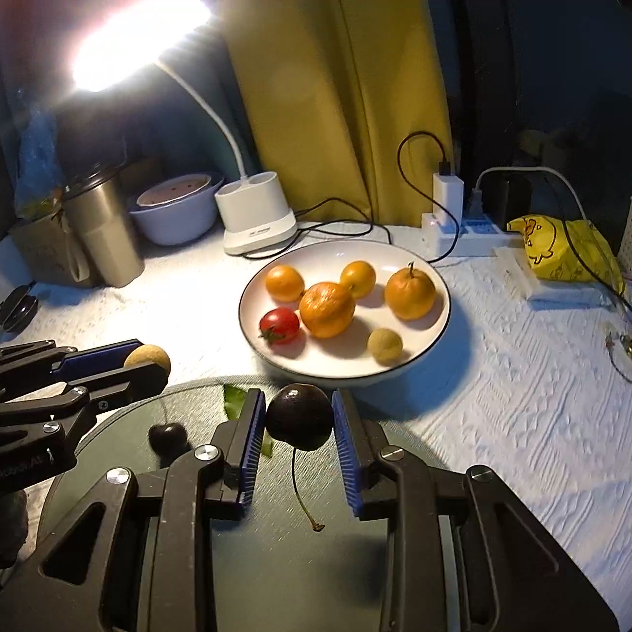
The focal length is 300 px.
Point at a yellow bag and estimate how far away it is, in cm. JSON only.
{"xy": [551, 257], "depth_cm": 20.9}
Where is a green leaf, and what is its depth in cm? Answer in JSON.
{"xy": [233, 395], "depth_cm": 20.7}
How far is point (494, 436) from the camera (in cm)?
15.6
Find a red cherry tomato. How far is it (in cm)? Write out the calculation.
Pixel: (278, 325)
Endpoints: (259, 325), (299, 325)
Apparent span = 299 - 259 = 40 px
Actual span: about 3.1 cm
Depth = focal length * actual span / apparent span = 300 * 3.1 / 40 = 23.2 cm
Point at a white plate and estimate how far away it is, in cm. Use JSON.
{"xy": [341, 360], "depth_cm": 22.2}
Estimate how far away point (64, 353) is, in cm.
13.5
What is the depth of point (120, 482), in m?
0.060
